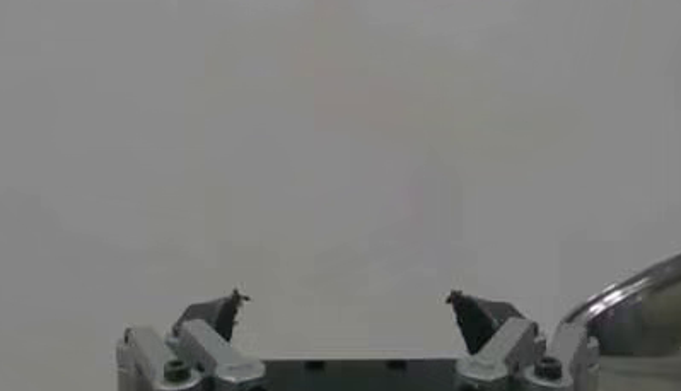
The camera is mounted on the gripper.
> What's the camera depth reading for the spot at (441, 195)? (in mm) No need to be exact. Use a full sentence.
The distance between the camera and the spot at (441, 195) comes out to 624 mm.
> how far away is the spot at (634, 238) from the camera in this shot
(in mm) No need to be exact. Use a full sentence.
In camera coordinates, the spot at (634, 238) has a depth of 643 mm.
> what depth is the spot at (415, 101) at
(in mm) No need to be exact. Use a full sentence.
The spot at (415, 101) lies at roughly 627 mm from the camera.
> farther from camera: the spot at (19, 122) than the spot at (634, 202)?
no
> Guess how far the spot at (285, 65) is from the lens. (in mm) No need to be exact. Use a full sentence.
Seen from the camera, the spot at (285, 65) lies at a depth of 609 mm.
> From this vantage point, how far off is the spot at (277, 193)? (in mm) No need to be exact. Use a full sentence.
The camera sees the spot at (277, 193) at a depth of 602 mm.
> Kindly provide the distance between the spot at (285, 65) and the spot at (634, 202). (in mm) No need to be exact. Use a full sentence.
The spot at (285, 65) and the spot at (634, 202) are 421 mm apart.
